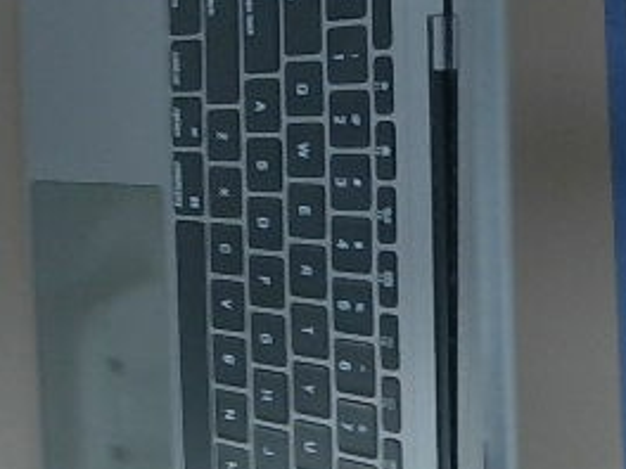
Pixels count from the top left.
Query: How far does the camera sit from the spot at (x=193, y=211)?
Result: 38.8 cm.
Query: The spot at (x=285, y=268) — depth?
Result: 34.7 cm.
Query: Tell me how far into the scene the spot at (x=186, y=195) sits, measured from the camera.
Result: 39.2 cm.
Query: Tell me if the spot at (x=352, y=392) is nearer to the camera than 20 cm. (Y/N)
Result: N.
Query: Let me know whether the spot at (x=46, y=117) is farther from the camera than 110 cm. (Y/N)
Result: N.
